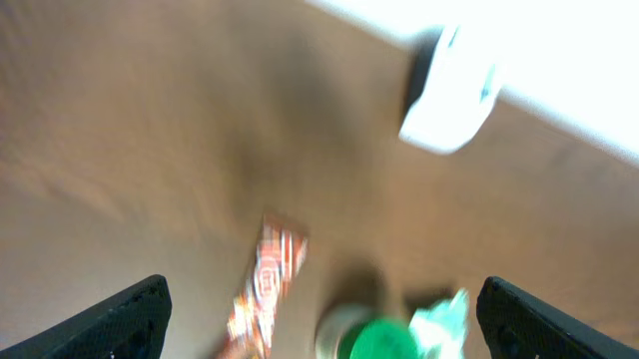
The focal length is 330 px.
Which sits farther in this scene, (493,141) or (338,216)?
(493,141)

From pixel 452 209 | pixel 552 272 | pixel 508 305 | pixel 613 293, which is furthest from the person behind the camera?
pixel 613 293

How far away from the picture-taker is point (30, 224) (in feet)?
0.90

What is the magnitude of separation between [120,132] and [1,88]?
103 millimetres

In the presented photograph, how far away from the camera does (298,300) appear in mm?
331

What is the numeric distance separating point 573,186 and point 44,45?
0.73m

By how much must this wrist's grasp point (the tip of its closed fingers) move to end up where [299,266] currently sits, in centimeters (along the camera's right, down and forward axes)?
(-2.3, 5.7, 24.5)

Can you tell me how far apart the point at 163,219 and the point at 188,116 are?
0.11 m

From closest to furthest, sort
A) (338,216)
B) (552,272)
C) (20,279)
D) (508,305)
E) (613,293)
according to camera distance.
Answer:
(508,305) → (20,279) → (338,216) → (552,272) → (613,293)

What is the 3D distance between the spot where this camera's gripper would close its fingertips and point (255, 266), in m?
0.25

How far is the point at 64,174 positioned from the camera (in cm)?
29.2

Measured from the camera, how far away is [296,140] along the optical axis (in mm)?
379

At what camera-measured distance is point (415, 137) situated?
41.4 cm

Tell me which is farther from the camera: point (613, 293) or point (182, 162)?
point (613, 293)

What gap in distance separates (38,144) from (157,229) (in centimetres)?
13.0

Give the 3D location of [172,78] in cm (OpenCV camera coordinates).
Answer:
(-16.3, -11.1, 35.0)

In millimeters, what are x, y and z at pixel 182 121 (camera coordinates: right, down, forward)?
(-148, -62, 341)

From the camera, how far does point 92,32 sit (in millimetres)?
335

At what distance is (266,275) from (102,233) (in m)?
0.15

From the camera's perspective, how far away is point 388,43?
1.546 ft

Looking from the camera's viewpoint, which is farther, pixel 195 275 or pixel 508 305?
pixel 195 275

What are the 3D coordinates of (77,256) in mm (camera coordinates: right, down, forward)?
(-212, 67, 278)

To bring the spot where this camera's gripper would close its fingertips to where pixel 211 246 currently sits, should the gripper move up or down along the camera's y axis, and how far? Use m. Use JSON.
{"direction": "down", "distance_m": 0.032}

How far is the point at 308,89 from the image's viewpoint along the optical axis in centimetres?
40.4

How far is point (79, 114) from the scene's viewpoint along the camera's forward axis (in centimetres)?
31.0

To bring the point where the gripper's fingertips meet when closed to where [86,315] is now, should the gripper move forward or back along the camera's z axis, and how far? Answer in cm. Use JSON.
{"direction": "back", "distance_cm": 2.6}

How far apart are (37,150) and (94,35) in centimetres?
13.3
